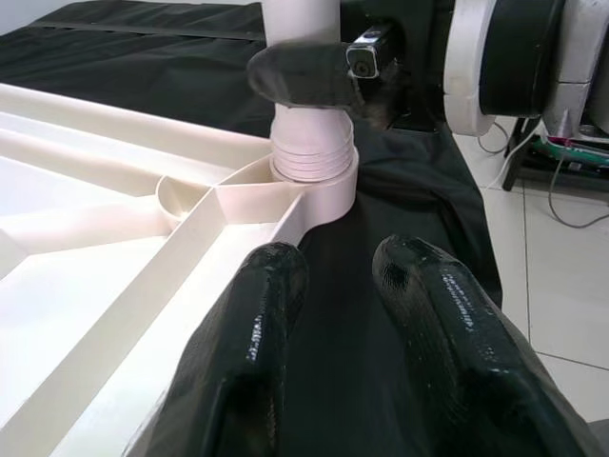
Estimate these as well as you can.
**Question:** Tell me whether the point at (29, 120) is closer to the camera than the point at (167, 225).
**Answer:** no

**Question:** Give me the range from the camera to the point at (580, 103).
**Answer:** I'd estimate 12 centimetres.

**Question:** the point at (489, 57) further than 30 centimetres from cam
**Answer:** no

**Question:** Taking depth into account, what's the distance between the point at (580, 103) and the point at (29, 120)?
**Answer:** That's roughly 39 centimetres.

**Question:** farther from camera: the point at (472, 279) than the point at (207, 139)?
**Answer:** no

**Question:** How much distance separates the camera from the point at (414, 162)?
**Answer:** The point at (414, 162) sits about 29 centimetres away.

